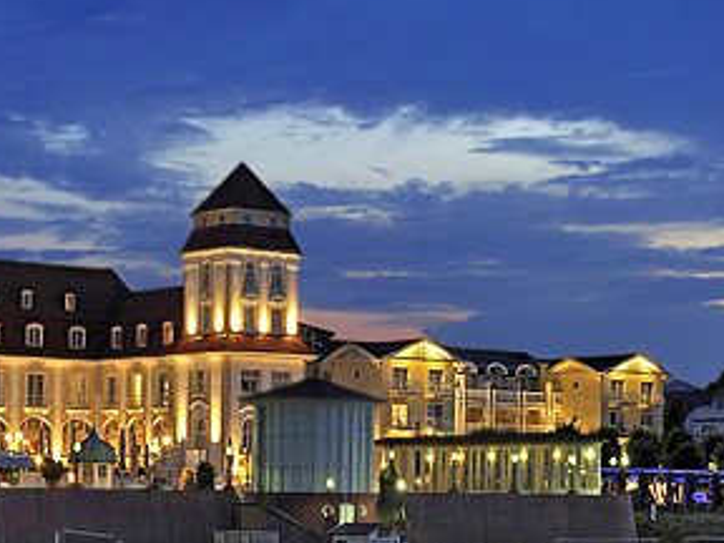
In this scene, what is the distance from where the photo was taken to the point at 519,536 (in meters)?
72.6

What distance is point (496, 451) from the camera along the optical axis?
249 ft

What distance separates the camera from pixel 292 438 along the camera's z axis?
6925cm

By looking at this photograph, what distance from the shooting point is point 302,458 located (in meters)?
69.1
